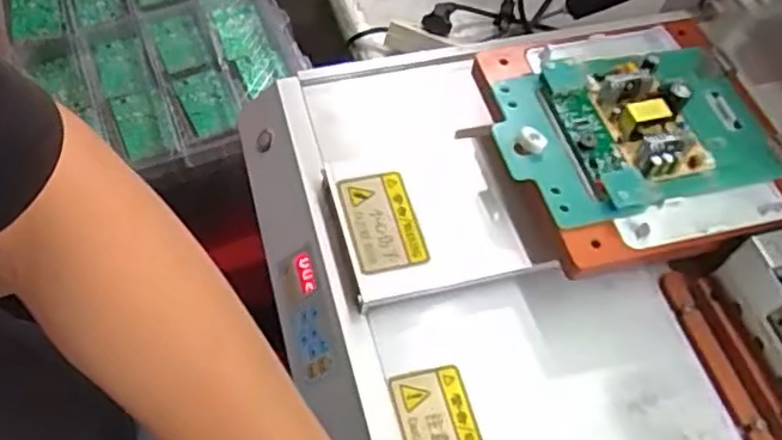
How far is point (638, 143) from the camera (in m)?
0.503
